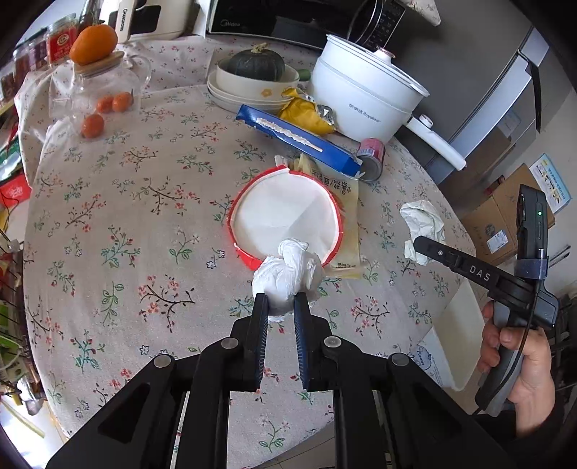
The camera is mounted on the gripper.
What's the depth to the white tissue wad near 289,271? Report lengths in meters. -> 0.124
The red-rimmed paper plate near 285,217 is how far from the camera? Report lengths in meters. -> 0.229
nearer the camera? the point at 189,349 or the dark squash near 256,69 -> point at 189,349
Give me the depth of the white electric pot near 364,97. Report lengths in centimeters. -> 30.6
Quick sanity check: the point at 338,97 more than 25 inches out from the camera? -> no
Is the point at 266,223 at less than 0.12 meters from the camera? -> no
